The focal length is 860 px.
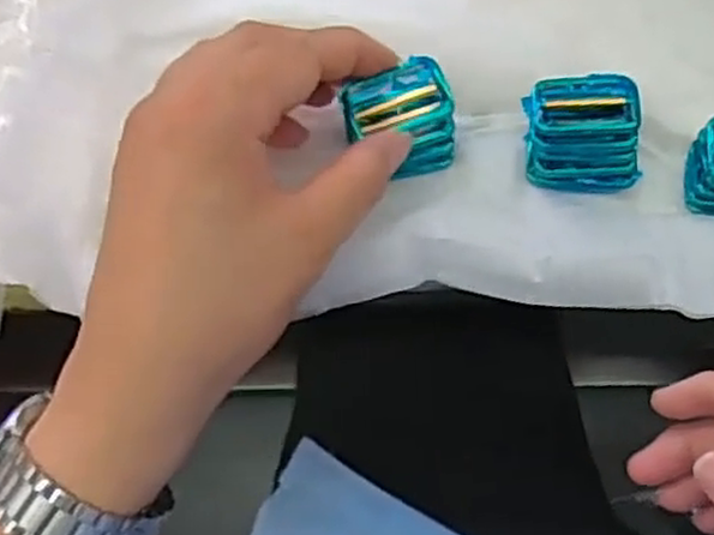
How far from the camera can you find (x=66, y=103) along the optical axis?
1.314 ft

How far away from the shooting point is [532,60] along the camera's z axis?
0.385 meters

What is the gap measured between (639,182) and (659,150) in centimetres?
2.0

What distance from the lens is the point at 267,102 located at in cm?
30.3

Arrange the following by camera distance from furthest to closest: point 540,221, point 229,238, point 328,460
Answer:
point 328,460 > point 540,221 > point 229,238

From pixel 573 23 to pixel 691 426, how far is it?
0.191 m

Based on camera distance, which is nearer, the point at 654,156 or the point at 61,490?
the point at 61,490

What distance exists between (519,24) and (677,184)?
0.105 m

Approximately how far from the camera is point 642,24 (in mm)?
379

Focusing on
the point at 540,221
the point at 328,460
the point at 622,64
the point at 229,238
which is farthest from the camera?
the point at 328,460

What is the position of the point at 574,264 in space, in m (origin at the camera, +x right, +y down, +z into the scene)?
(0.085, -0.001, 0.328)

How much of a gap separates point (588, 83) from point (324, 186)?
0.122m

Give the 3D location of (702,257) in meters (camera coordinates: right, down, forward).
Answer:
(0.135, -0.004, 0.318)

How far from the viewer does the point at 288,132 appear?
38.8 centimetres

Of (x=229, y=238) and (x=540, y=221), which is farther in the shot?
(x=540, y=221)

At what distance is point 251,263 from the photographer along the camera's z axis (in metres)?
0.292

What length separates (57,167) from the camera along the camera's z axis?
1.284ft

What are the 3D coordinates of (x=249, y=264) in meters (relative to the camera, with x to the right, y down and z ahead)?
(-0.034, -0.001, 0.291)

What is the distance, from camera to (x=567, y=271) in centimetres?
32.9

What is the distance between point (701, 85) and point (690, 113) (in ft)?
0.048

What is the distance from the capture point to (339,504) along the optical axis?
18.08 inches

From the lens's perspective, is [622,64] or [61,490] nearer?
[61,490]

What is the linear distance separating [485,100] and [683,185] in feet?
0.317
